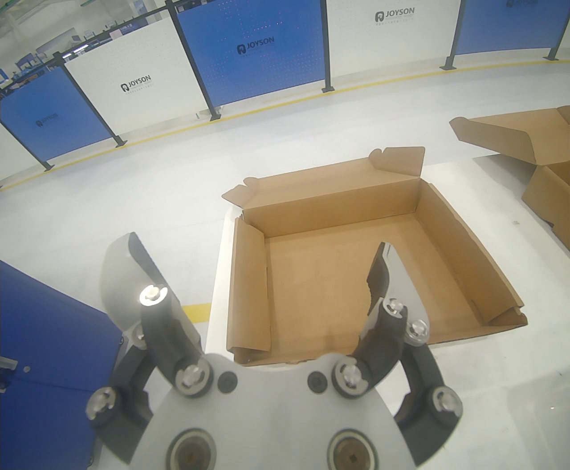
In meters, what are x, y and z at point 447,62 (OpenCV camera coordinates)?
(1.954, -1.967, 2.210)

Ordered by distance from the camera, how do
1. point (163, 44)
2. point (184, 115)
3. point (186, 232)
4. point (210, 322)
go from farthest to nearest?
point (184, 115), point (163, 44), point (186, 232), point (210, 322)

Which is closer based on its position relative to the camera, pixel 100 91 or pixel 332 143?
pixel 332 143

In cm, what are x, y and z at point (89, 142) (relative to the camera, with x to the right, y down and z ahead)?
(-253.6, -126.7, 274.7)

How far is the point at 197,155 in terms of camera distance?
7.268 feet

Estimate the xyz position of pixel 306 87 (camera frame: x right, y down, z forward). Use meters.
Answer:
(0.371, -1.780, 2.504)

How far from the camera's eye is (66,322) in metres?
0.835

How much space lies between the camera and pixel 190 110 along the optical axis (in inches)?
102.48

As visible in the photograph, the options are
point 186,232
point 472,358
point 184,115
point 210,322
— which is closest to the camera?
point 472,358

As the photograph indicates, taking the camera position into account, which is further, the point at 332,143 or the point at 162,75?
the point at 162,75

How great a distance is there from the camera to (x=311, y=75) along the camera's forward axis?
237.6 cm

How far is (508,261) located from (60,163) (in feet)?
15.278

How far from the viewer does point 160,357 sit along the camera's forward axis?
67 mm

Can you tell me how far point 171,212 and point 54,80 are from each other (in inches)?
88.83

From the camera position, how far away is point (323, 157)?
1.733 m

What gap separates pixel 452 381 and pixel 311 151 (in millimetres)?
1818

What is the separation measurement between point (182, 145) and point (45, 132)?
1.983m

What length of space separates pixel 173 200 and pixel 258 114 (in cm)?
150.7

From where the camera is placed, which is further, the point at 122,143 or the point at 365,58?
the point at 122,143

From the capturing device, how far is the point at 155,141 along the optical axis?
268.3 cm

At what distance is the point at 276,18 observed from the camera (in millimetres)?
1938

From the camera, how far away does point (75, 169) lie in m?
2.763

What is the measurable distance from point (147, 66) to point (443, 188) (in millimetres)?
3009
